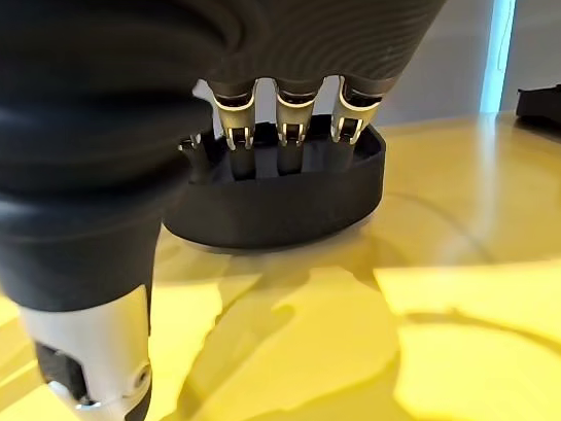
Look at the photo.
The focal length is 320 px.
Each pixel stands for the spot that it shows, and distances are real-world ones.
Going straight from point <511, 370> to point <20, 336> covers 19 centimeters.
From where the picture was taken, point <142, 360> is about 7 centimeters away.
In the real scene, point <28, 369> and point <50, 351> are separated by 8 centimeters, point to point.
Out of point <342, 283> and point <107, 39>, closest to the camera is point <107, 39>.
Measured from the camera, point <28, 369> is 12 centimeters away.
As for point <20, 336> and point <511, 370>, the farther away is point <20, 336>.
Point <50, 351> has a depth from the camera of 6 centimeters.
